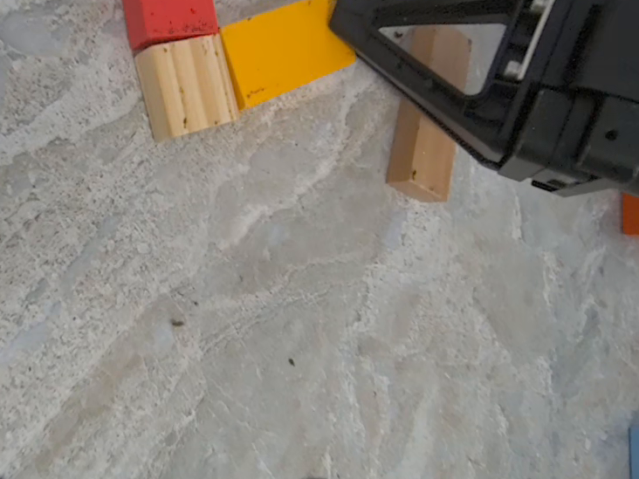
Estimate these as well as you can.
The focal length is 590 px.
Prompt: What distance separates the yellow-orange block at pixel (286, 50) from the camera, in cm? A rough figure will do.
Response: 22 cm.

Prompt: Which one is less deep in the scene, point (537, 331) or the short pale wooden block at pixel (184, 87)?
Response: The short pale wooden block at pixel (184, 87).

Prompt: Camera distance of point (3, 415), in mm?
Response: 165 mm.

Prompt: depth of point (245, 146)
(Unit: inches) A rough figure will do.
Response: 9 in.

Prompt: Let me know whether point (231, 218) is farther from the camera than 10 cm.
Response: Yes.

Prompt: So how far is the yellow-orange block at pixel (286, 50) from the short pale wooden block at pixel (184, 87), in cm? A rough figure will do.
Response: 5 cm.

